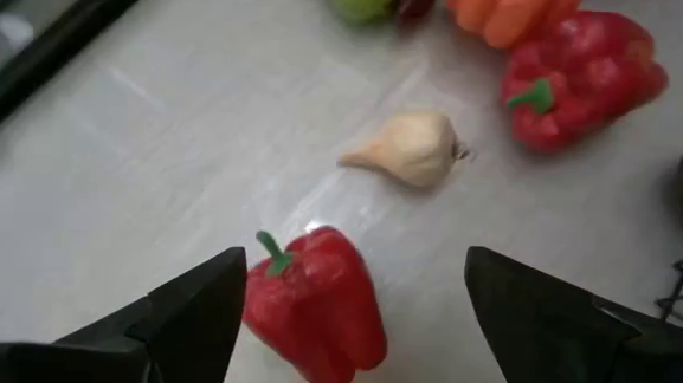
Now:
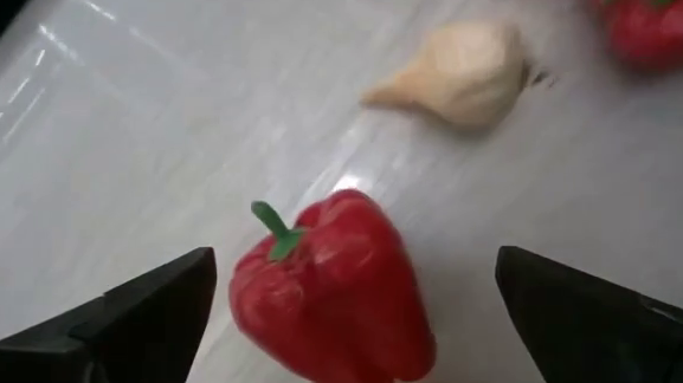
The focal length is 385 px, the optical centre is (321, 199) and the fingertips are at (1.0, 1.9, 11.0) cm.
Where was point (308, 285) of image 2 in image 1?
[298, 290]
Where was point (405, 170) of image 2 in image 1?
[368, 216]
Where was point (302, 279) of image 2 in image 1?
[294, 286]
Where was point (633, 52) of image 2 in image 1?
[527, 143]
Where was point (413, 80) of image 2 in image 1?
[376, 150]
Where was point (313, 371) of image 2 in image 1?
[296, 357]
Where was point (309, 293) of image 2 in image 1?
[299, 296]
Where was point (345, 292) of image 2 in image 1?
[324, 296]
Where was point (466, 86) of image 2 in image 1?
[413, 158]
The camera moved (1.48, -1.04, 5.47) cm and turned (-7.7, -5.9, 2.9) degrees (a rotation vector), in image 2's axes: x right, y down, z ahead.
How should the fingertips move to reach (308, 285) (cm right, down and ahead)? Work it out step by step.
Match in image 1: (298, 290)
Lens distortion: small
Corrected for the turn = (298, 290) rotated by (7.7, 5.9, -2.9) degrees = (341, 237)
Shift in y = 237 - 285 = -48 px
Pixels from centre = 237 - 199 = 38 px
Depth = (focal length · move down - pixels from centre · move ahead) / shift = (385 · (-1.04) - 38 · 5.47) / (-48) = (-400.4 - 207.86) / (-48) = -608.26 / (-48) = 12.7 cm
Right of the camera = (x - centre x) · depth / focal length = (308 - 321) · 12.7 / 385 = -0.4 cm
Down from the camera = (y - centre y) · depth / focal length = (285 - 199) · 12.7 / 385 = 2.8 cm
From the fingertips = (right, down, depth) - fingertips = (-0.4, 2.8, 12.7) - (1.0, 1.9, 11.0) = (-1.4, 0.9, 1.7) cm
Would closing now pinch that exact spot? maybe
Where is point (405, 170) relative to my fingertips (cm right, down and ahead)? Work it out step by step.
Match in image 1: (368, 216)
Lens distortion: small
Corrected for the turn = (368, 216) rotated by (7.7, 5.9, -2.9) degrees = (409, 160)
Shift in y = 160 - 170 = -10 px
Pixels from centre = 160 - 199 = -39 px
Depth = (focal length · move down - pixels from centre · move ahead) / shift = (385 · (-1.04) - (-39) · 5.47) / (-10) = (-400.4 - (-213.33)) / (-10) = -187.07 / (-10) = 18.7 cm
Right of the camera = (x - centre x) · depth / focal length = (405 - 321) · 18.7 / 385 = 4.1 cm
Down from the camera = (y - centre y) · depth / focal length = (170 - 199) · 18.7 / 385 = -1.4 cm
From the fingertips = (right, down, depth) - fingertips = (4.1, -1.4, 18.7) - (1.0, 1.9, 11.0) = (3.1, -3.3, 7.7) cm
Would closing now pinch that exact spot? no
